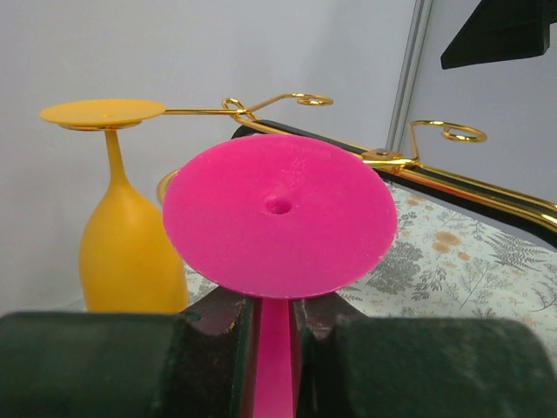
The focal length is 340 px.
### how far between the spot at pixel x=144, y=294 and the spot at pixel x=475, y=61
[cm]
32.1 centimetres

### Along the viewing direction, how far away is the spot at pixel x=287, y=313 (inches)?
4.6 inches

